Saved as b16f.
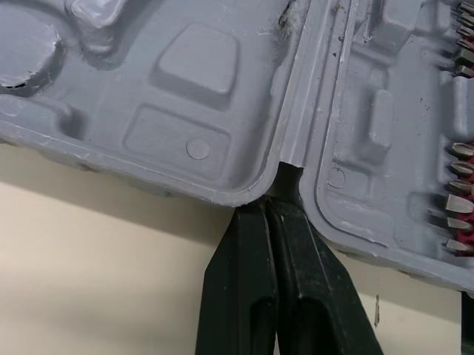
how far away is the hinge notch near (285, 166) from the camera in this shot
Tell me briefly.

The depth is 91 mm.

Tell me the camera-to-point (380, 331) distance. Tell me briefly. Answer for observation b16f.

Close to 104 mm.

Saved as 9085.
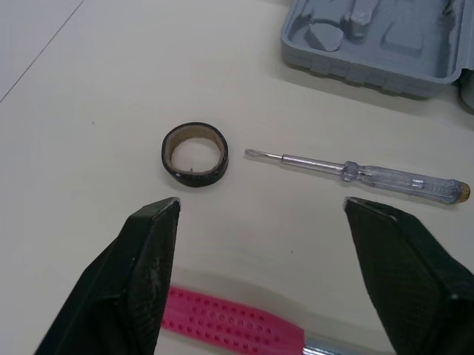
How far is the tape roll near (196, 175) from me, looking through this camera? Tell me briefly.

176 mm from the camera.

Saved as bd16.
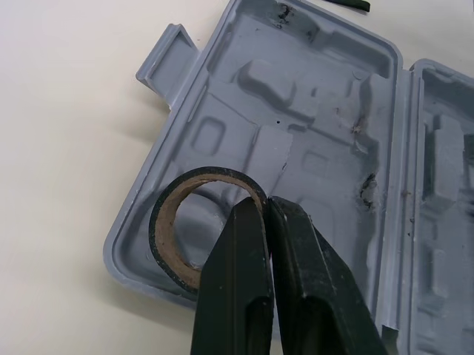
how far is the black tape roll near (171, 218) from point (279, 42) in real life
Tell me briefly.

About 144 mm apart.

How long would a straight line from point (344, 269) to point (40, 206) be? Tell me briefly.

Looks like 129 mm.

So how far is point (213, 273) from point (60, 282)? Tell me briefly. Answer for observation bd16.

Looks like 91 mm.

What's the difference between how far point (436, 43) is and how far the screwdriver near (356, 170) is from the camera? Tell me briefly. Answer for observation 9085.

by 33 mm

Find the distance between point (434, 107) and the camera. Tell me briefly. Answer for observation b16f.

Somewhere near 127 mm.

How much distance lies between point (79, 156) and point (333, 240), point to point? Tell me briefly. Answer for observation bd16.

Close to 134 mm.

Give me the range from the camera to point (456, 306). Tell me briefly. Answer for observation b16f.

Roughly 113 mm.

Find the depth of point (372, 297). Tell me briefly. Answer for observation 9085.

Close to 81 mm.

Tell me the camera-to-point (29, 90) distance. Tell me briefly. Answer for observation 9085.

It's 226 mm away.

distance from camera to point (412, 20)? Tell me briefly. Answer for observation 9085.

It's about 227 mm away.

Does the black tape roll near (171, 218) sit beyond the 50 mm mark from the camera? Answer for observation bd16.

Yep

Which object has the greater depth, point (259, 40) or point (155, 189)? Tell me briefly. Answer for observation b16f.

Point (259, 40) is farther.

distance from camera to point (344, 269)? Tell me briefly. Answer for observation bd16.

Approximately 66 mm.

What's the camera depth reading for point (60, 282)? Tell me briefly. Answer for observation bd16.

The camera is 120 mm from point (60, 282).

